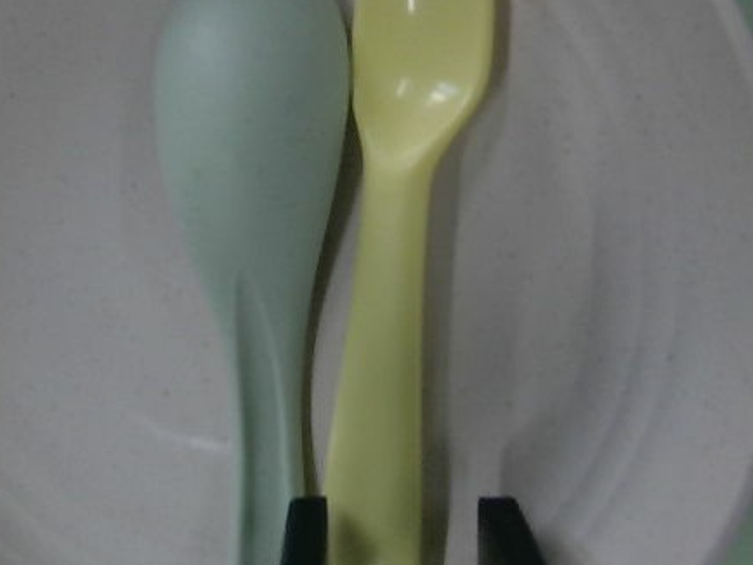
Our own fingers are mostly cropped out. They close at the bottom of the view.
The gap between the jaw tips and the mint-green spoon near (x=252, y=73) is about 10 cm.
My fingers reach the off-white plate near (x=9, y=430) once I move 8 cm to the left, 2 cm up and 2 cm forward.
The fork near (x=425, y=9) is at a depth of 14 cm.
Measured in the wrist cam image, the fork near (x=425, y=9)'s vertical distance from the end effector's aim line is 10 cm up.
